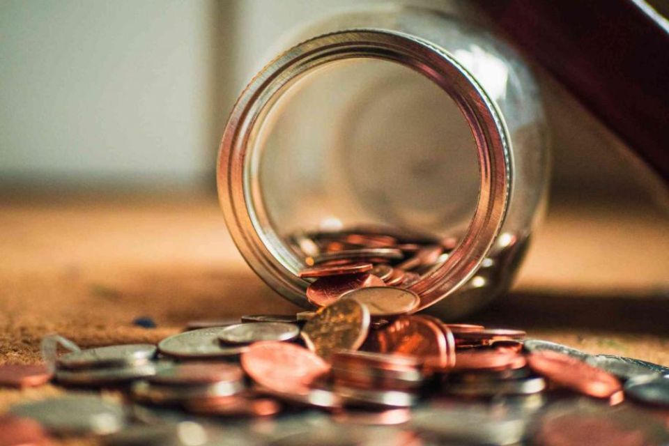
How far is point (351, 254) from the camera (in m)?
0.344
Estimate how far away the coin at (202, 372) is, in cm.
29.1
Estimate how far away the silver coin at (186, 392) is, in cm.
28.5
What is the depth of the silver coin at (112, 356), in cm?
30.6
